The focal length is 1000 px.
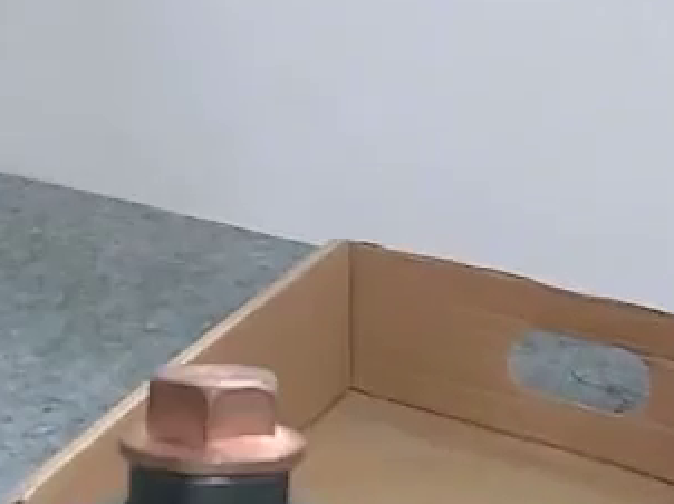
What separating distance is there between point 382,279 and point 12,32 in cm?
31.9

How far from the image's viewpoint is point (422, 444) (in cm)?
38.0

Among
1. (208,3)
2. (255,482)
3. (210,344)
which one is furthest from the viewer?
(208,3)

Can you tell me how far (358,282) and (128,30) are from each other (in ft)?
0.78

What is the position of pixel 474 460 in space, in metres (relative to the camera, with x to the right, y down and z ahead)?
(0.052, 0.078, 0.372)

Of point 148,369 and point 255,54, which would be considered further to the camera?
point 255,54

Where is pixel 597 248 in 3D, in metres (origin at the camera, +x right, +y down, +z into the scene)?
(0.121, -0.001, 0.473)

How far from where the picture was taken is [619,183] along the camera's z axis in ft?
1.50

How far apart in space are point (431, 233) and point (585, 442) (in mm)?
167

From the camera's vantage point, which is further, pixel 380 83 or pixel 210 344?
pixel 380 83

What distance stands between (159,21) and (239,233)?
0.12m

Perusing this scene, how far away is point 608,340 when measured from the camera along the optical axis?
0.35 meters

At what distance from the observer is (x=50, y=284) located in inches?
19.75

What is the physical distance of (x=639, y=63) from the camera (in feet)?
1.43

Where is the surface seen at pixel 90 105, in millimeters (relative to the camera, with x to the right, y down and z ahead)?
(-141, -83, 584)

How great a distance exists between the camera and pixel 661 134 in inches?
17.38

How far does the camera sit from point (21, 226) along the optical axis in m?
0.57

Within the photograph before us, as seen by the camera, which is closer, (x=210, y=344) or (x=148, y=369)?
(x=210, y=344)

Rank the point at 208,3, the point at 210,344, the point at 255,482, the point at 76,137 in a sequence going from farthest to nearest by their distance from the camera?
the point at 76,137 → the point at 208,3 → the point at 210,344 → the point at 255,482

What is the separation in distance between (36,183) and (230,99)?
0.531 ft

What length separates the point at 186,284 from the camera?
0.51 meters

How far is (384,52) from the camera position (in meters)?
0.49

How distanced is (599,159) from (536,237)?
49 millimetres
